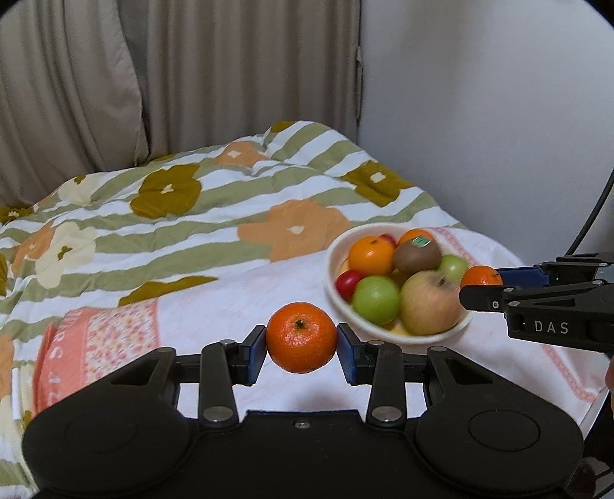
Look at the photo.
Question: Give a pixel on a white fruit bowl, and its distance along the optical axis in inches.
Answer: (334, 291), 12.3 inches

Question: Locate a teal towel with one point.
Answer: I don't see any teal towel in this image.

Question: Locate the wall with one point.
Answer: (479, 114)

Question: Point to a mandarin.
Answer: (301, 337)

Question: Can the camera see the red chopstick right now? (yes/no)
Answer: No.

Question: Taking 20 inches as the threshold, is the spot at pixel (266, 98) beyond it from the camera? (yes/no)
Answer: Yes.

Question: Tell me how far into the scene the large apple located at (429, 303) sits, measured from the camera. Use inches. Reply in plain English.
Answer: I'd estimate 10.4 inches.

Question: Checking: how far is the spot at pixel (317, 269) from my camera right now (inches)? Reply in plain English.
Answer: About 15.2 inches from the camera.

